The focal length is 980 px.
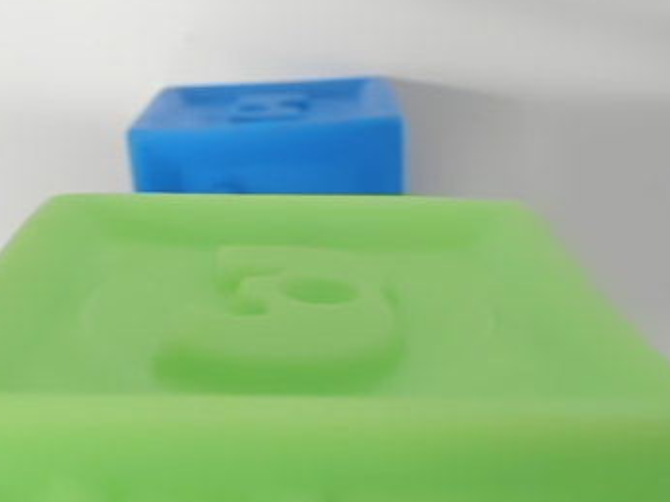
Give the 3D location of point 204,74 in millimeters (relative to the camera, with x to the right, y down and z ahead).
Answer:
(-32, -43, 236)

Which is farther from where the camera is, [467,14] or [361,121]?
[467,14]

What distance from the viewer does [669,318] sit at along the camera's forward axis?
0.843 ft

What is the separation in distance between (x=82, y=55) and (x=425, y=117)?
0.277 feet

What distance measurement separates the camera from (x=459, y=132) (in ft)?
0.792

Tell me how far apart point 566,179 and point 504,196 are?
1.6cm

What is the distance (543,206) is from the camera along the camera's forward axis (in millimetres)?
247

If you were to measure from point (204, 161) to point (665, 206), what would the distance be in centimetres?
12.1

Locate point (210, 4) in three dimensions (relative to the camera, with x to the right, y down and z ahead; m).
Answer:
(-0.030, -0.058, 0.232)

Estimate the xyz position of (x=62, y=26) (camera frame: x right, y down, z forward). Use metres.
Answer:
(-0.065, -0.054, 0.232)

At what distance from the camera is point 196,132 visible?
192 millimetres

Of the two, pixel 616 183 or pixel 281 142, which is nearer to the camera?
pixel 281 142

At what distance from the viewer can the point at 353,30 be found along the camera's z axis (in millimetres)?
234

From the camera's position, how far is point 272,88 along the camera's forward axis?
23.2 centimetres

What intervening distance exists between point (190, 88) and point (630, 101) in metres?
0.106

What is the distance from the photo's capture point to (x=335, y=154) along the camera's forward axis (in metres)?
0.192

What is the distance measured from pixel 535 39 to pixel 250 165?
83mm

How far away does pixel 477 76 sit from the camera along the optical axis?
23.8cm

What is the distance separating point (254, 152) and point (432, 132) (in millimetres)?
63

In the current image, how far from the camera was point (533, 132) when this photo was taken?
0.793ft
